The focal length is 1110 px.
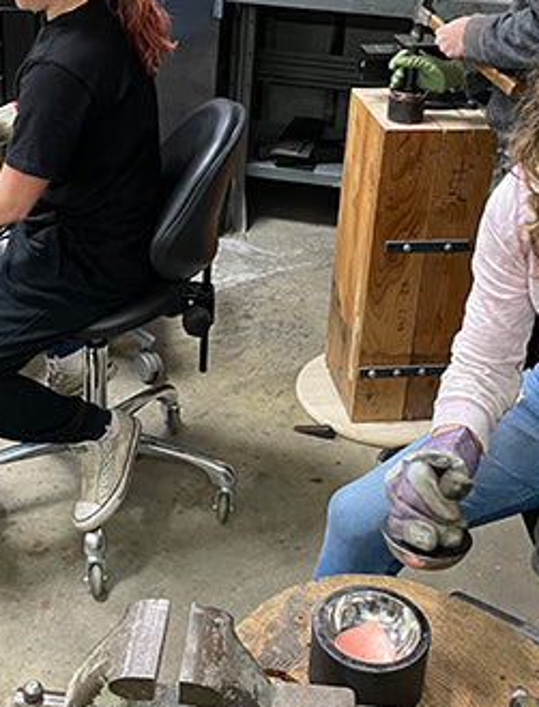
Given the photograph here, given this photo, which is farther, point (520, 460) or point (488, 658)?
point (520, 460)

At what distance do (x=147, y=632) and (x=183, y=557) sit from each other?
3.98 ft

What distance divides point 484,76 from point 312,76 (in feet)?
4.49

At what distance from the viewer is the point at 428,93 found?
2.35m

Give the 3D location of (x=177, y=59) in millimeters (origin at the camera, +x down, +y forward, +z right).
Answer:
(-890, 3291, -279)

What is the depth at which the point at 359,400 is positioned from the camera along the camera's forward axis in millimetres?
2597

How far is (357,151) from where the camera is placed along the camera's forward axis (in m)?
2.48

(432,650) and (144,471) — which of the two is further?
(144,471)

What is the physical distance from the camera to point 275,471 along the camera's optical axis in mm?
2502

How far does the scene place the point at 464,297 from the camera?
2.49 meters

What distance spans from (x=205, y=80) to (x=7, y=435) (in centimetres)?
161

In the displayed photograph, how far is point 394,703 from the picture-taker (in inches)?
44.3

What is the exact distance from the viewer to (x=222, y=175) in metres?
1.97

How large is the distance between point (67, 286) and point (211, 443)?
2.40 feet

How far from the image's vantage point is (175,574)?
218 cm

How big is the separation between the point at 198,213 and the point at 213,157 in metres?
0.11

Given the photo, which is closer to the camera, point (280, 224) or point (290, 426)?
point (290, 426)

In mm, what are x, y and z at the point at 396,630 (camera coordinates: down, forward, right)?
(287, 1185, 131)

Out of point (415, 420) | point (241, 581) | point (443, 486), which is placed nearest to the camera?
point (443, 486)

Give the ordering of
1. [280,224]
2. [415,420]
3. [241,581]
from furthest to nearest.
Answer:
[280,224]
[415,420]
[241,581]

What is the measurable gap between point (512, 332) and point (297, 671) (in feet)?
1.89

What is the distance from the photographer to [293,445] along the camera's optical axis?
8.51 feet

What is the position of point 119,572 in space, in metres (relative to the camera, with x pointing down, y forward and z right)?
(0.42, 2.18, -0.29)
